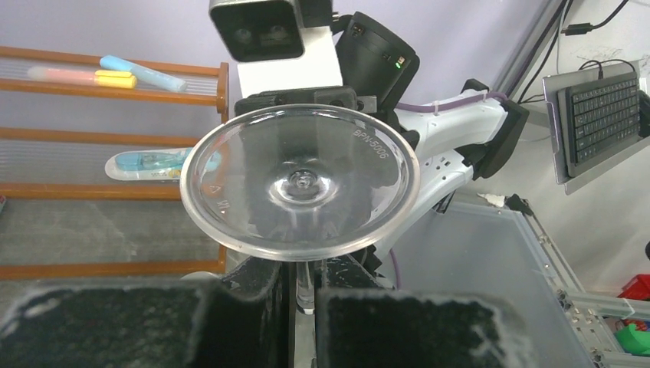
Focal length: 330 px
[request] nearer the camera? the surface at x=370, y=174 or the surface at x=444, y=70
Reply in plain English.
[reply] I'd say the surface at x=370, y=174.
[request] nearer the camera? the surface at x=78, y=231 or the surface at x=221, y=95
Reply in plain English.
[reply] I'd say the surface at x=221, y=95.
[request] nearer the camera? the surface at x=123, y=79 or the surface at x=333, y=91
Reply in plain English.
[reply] I'd say the surface at x=333, y=91.
